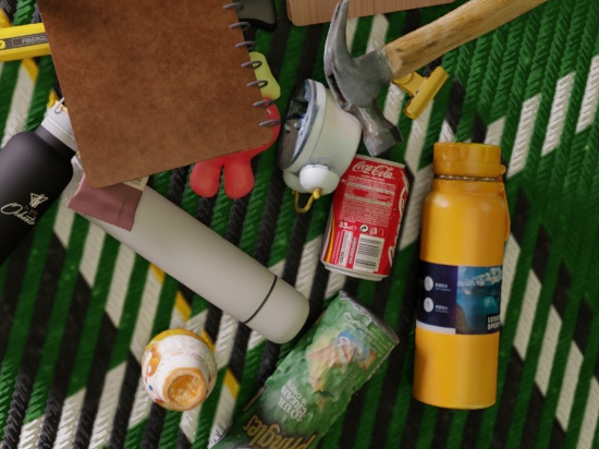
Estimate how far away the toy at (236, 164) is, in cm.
87.5
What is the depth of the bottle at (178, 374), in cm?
83.8
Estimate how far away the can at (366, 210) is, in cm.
89.1
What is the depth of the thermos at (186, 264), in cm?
86.7
